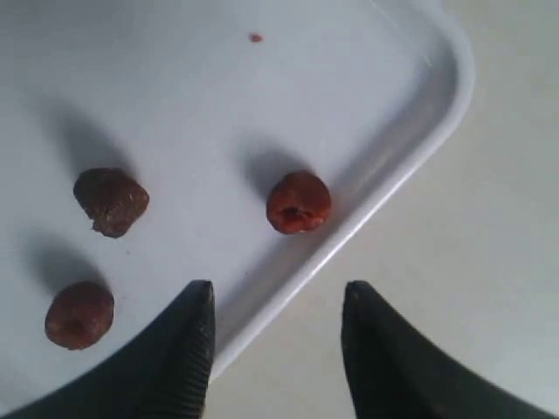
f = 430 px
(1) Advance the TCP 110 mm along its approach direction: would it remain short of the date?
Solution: No
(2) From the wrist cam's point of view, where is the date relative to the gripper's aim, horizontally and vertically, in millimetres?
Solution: 8 mm to the right / 12 mm up
